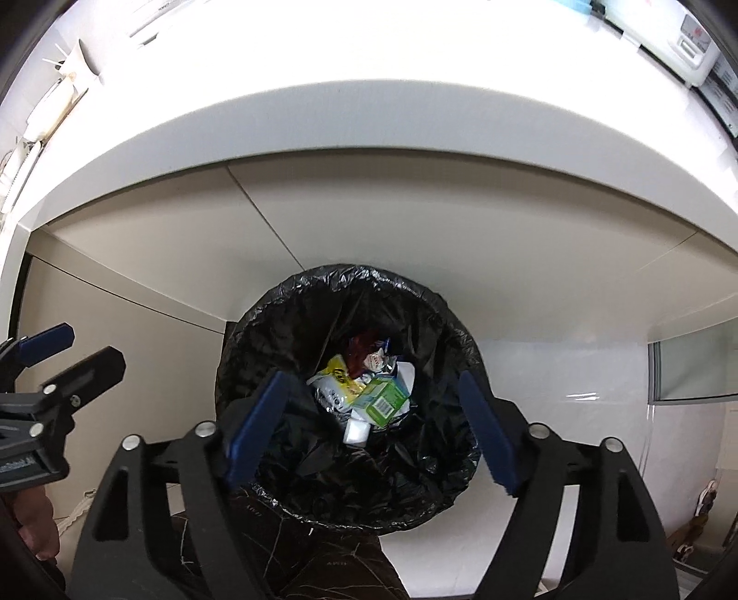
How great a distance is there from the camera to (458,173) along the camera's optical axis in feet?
0.49

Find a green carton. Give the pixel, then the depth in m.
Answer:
(383, 399), 0.434 m

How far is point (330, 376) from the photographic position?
18.54 inches

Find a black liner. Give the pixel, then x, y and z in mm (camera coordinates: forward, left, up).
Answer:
(286, 333), at (332, 109, -39)

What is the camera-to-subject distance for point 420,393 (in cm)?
44.2

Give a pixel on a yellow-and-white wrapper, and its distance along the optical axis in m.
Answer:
(333,379), 0.472 m

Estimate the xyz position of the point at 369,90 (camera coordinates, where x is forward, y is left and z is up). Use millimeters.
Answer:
(84, 2, 77)

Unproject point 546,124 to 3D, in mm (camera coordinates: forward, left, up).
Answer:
(84, -69, 71)

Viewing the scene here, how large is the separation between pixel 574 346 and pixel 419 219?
957 mm

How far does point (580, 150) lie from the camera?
0.294ft

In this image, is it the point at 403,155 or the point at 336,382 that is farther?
the point at 336,382

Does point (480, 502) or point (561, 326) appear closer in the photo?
point (561, 326)

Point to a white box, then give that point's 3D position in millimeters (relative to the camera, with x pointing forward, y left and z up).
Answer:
(356, 432), at (446, 33, -222)

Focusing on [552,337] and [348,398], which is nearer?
[348,398]

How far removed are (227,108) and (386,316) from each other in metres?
0.29

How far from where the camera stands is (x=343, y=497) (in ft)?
0.90

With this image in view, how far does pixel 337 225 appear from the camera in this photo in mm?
224

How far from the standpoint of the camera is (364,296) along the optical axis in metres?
0.30

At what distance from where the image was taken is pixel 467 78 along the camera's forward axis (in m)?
0.08

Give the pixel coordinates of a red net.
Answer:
(360, 345)

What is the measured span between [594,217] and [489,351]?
0.76 m
